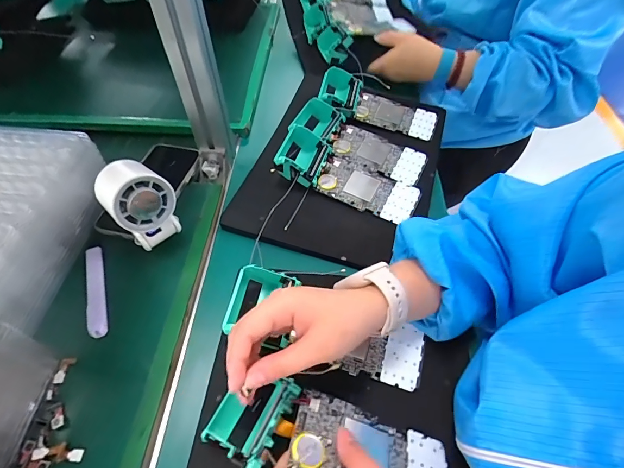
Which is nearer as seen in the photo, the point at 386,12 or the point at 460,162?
the point at 386,12

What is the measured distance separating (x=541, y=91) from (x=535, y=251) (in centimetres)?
37.1

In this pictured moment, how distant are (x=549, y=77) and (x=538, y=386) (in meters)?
0.479

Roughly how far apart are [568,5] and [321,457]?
2.140 feet

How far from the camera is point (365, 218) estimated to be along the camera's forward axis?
0.450 m

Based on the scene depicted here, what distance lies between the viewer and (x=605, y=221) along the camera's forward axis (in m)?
0.246

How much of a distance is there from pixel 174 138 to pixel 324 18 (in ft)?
1.140

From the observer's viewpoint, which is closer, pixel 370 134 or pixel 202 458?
pixel 202 458

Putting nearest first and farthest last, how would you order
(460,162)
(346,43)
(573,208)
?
(573,208), (346,43), (460,162)

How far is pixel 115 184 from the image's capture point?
0.362 meters

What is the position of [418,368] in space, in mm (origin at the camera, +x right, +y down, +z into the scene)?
(102, 129, 341)

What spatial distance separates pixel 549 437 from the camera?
234mm

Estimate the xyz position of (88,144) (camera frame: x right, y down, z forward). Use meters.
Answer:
(-0.271, -0.108, 0.433)

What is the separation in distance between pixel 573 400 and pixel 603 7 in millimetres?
569

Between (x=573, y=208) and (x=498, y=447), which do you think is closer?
(x=498, y=447)

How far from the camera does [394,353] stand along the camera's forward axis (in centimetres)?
34.7

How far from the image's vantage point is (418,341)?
1.160 ft

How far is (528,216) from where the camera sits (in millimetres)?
308

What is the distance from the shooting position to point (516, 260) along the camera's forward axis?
326 millimetres

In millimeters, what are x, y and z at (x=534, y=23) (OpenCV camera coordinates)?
(332, -314, 533)

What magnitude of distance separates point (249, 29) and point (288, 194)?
43.3 centimetres

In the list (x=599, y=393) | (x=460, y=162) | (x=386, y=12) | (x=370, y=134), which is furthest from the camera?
(x=460, y=162)

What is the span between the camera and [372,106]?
0.567m
